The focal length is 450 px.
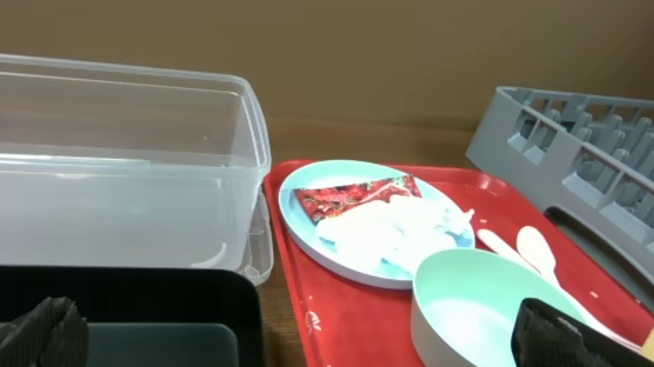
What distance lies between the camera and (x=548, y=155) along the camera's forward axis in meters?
0.496

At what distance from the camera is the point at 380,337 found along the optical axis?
324 mm

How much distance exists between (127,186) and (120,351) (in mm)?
100

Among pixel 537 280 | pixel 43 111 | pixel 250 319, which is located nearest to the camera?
pixel 250 319

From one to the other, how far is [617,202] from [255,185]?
1.159 feet

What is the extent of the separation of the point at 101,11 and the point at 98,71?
15.5cm

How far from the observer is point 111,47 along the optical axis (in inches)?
20.56

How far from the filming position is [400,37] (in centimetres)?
60.2

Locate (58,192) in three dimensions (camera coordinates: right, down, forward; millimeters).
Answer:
(-163, 6, 262)

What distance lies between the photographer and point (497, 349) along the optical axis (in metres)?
0.326

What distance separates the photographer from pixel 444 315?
1.120 feet

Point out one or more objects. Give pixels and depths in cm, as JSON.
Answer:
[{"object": "green bowl", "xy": [479, 315], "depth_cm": 34.6}, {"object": "black tray", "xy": [135, 294], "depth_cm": 28.3}]

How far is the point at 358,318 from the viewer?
33.4 centimetres

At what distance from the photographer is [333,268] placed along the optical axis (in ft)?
1.198

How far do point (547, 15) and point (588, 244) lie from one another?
0.353 meters

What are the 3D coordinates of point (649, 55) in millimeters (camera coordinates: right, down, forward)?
(500, -199, 712)

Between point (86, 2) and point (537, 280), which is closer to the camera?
point (537, 280)
